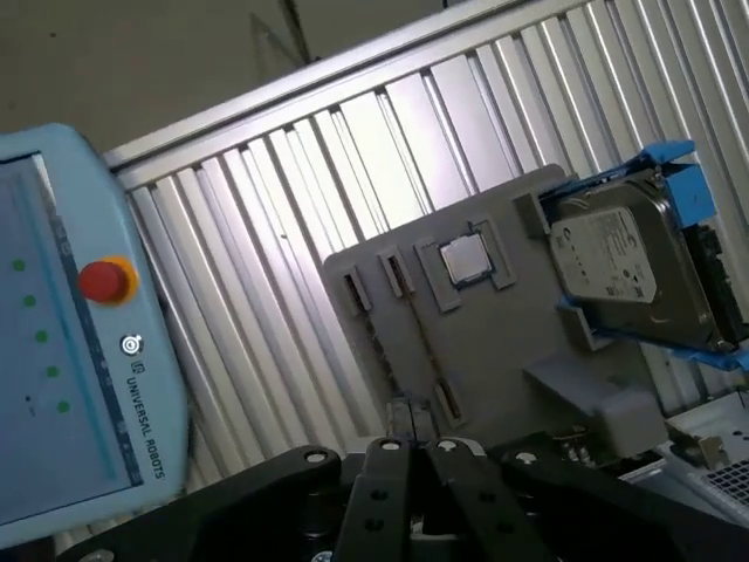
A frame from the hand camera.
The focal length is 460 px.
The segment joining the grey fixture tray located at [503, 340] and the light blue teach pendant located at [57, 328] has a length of 343 millimeters.
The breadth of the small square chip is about 32 millimeters.
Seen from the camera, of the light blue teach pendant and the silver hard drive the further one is the light blue teach pendant.
